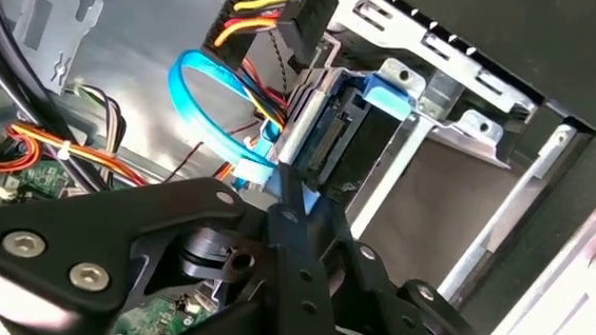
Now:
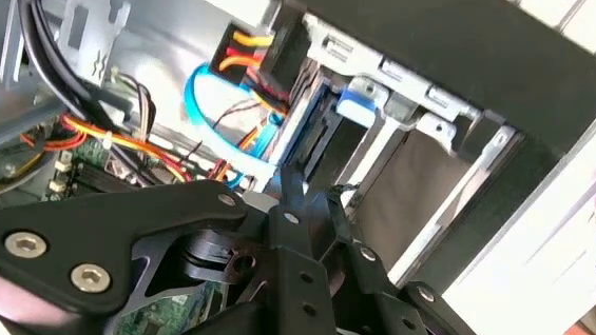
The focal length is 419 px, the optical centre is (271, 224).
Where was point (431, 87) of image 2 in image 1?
[483, 71]
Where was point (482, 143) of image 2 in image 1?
[538, 144]
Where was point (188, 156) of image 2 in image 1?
hidden
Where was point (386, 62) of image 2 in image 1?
[430, 37]
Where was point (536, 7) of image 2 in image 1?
hidden
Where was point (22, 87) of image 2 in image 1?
out of view
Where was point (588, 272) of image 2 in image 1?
[591, 320]
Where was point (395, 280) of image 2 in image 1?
hidden
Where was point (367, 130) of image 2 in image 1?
[395, 130]
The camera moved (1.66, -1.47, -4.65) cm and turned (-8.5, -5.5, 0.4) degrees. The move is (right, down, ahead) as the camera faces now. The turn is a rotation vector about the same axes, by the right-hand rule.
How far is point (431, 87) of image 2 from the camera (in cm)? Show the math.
Same point in image 1: (483, 71)
Lens distortion: small
Corrected for the turn = (483, 71) rotated by (8.5, 5.5, -0.4) degrees = (553, -18)
Shift in x = 553 - 431 = 122 px
Pixels from centre = 553 - 271 = 282 px
Depth = (focal length × move right - pixels from centre × move ahead) / shift = (419 × 1.66 - 282 × (-4.65)) / 122 = (695.54 - (-1311.3)) / 122 = 2006.84 / 122 = 16.4 cm
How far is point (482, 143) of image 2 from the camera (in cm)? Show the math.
Same point in image 1: (538, 144)
Lens distortion: small
Corrected for the turn = (538, 144) rotated by (8.5, 5.5, -0.4) degrees = (611, 66)
Shift in x = 611 - 482 = 129 px
Pixels from centre = 611 - 271 = 340 px
Depth = (focal length × move right - pixels from centre × move ahead) / shift = (419 × 1.66 - 340 × (-4.65)) / 129 = (695.54 - (-1581)) / 129 = 2276.54 / 129 = 17.6 cm
